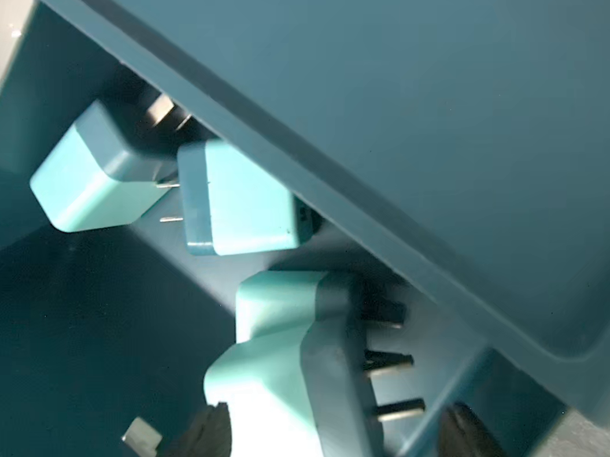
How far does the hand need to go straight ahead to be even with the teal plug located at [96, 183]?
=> 63 mm
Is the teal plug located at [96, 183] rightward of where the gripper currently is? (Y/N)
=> N
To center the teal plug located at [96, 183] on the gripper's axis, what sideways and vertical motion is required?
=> 86 mm left, 31 mm up
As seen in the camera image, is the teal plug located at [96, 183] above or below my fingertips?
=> above
